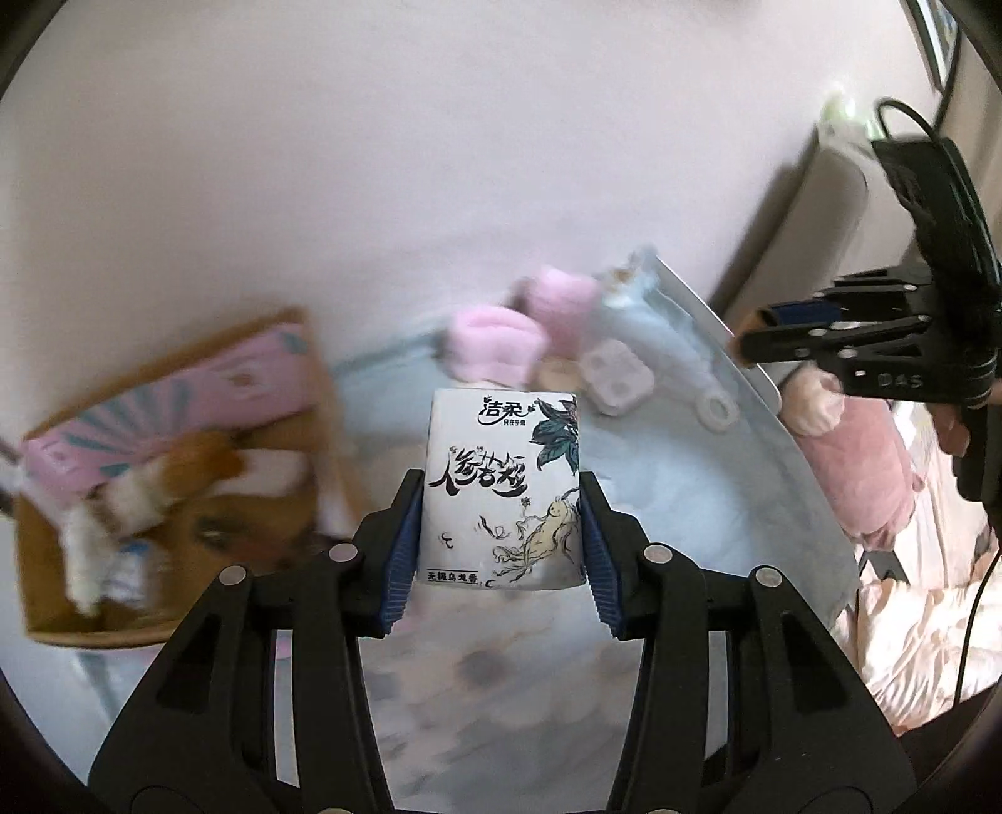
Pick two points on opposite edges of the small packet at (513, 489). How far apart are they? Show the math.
Real span ≈ 4.6 cm
Edges: (424, 486), (578, 492)
Apparent span = √((578 − 424)² + (492 − 486)²) = 154 px
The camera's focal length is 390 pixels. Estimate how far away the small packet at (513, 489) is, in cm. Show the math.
Depth = focal length × real span ÷ apparent span = 390 × 4.6 ÷ 154 = 11.6 cm
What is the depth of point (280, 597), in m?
0.068
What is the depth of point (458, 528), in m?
0.108
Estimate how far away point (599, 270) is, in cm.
37.5
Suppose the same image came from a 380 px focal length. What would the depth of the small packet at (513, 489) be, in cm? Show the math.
Depth = focal length × real span ÷ apparent span = 380 × 4.6 ÷ 154 = 11.4 cm
